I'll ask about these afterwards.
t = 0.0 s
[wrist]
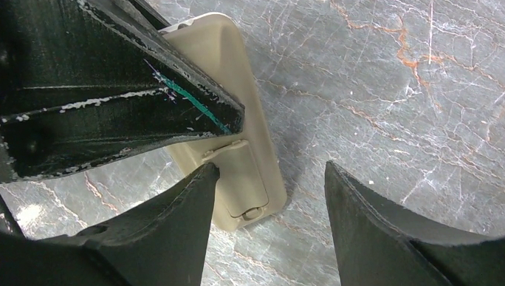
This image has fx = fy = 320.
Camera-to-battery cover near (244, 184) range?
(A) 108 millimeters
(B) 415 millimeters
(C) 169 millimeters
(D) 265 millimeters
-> (C) 169 millimeters
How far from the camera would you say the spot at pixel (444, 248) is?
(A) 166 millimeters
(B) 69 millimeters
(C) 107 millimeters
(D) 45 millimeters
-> (D) 45 millimeters
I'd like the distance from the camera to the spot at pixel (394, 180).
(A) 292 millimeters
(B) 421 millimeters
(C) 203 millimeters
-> (C) 203 millimeters
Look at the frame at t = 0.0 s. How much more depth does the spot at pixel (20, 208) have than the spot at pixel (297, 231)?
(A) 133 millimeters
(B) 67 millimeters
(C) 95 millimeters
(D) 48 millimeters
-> (D) 48 millimeters
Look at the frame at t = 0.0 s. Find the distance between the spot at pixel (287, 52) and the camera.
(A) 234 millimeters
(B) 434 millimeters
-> (A) 234 millimeters
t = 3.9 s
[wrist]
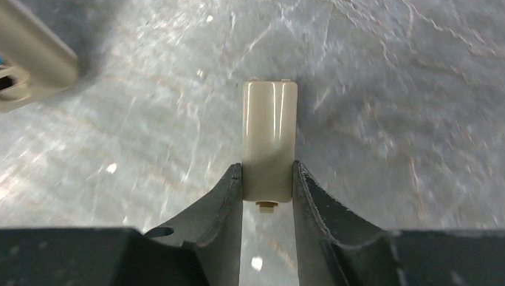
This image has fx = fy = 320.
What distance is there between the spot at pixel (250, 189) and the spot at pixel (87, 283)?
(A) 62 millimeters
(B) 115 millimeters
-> (B) 115 millimeters
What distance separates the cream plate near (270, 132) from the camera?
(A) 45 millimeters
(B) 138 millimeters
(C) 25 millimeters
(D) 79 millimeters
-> (B) 138 millimeters
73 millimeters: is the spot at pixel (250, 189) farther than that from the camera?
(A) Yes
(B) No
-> (A) Yes
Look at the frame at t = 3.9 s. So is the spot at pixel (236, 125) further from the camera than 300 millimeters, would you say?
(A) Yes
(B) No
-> (B) No
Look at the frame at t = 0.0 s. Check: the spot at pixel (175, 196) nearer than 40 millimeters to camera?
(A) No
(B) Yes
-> (A) No
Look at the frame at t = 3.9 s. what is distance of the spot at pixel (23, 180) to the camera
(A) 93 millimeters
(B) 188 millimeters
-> (B) 188 millimeters
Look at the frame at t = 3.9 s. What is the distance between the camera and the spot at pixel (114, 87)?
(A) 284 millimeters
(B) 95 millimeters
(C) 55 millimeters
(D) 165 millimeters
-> (D) 165 millimeters
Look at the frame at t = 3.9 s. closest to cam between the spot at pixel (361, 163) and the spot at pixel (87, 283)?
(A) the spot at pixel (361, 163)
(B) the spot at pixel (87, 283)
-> (B) the spot at pixel (87, 283)
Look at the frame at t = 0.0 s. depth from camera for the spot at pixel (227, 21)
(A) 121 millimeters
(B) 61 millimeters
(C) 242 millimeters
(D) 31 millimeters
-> (A) 121 millimeters
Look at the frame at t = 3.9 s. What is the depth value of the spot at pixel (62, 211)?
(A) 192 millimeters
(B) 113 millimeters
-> (A) 192 millimeters
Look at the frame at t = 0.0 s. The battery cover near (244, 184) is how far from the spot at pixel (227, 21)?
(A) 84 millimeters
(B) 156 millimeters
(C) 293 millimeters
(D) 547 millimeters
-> (A) 84 millimeters
